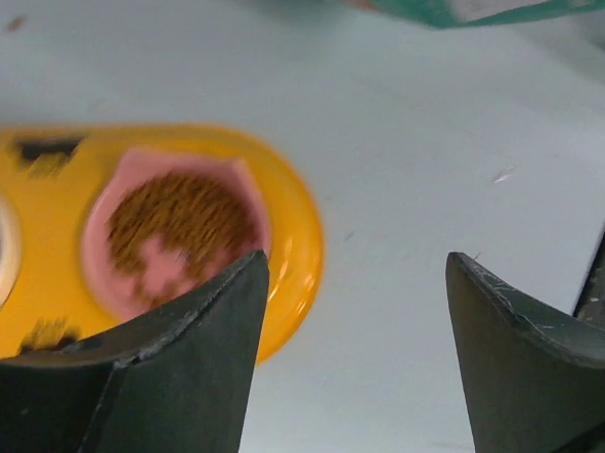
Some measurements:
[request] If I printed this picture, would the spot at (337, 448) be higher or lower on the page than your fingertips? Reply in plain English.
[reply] In the picture, the spot at (337, 448) appears lower than the fingertips.
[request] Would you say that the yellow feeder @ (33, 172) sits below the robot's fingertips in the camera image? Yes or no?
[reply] No.
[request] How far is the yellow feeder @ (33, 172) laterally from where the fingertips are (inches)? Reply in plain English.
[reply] Lining my fingers up with the yellow feeder @ (33, 172) takes a sideways move of 9.1 in to the left.
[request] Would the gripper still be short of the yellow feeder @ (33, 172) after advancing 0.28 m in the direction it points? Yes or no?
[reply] no
